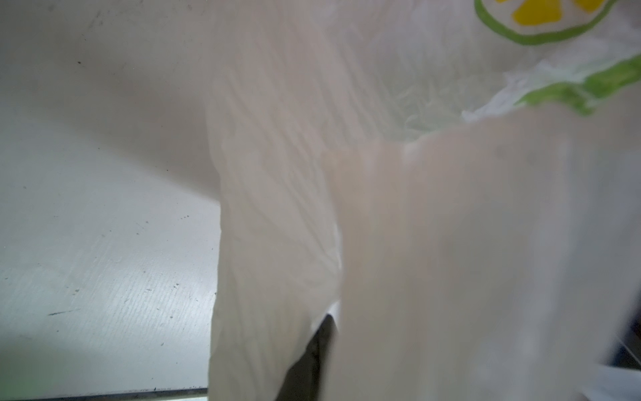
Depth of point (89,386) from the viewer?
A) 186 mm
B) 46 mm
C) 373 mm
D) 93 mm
A

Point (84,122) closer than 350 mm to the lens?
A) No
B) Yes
B

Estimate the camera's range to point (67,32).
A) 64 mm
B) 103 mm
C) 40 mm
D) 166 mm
D

